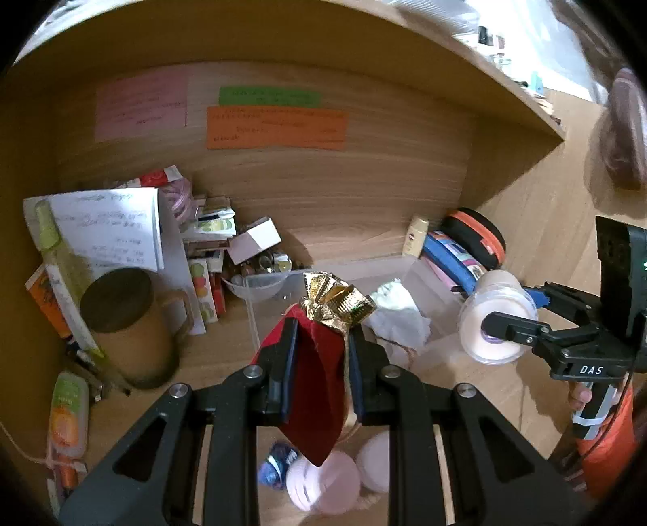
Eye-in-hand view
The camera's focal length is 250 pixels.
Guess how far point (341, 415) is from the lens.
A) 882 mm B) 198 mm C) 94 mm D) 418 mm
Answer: C) 94 mm
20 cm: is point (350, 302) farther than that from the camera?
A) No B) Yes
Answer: A) No
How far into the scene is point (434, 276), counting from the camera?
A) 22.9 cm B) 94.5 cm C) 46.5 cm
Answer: C) 46.5 cm
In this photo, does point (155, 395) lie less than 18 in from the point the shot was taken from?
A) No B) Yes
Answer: B) Yes
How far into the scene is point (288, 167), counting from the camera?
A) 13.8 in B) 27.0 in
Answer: A) 13.8 in
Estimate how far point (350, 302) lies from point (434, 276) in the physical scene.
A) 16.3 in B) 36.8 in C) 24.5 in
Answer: A) 16.3 in
